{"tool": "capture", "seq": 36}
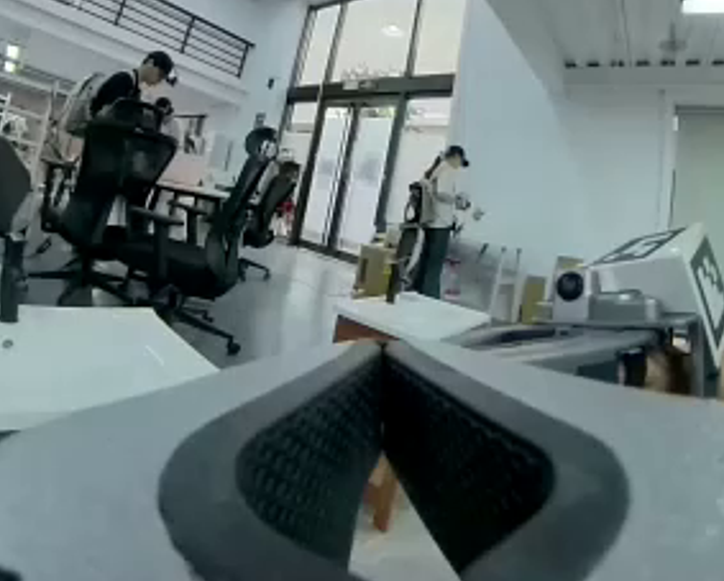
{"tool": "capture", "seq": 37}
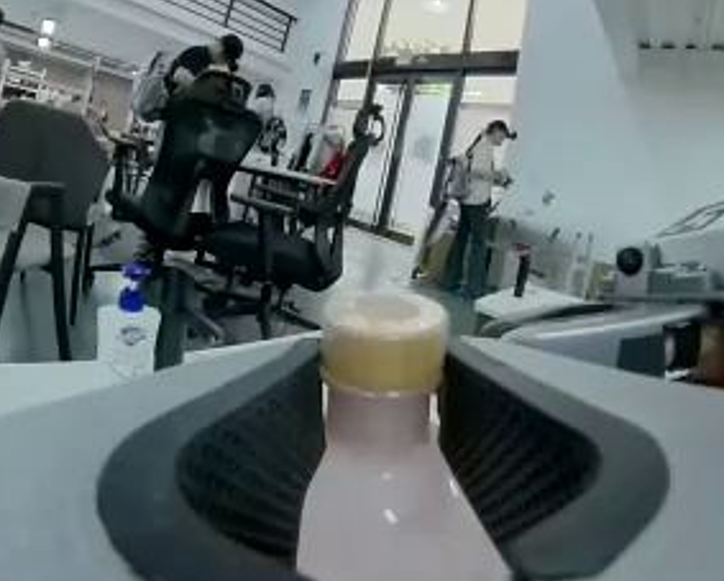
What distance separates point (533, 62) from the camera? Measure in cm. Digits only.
351
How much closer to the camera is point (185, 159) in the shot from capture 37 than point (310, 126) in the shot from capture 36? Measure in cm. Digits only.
445
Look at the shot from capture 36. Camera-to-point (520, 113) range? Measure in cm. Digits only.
360
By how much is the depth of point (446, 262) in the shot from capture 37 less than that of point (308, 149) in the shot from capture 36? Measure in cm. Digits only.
208
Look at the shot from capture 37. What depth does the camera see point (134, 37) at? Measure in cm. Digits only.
451
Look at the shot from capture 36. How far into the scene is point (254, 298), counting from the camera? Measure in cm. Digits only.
331
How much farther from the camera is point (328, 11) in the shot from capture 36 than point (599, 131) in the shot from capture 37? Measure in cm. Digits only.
245
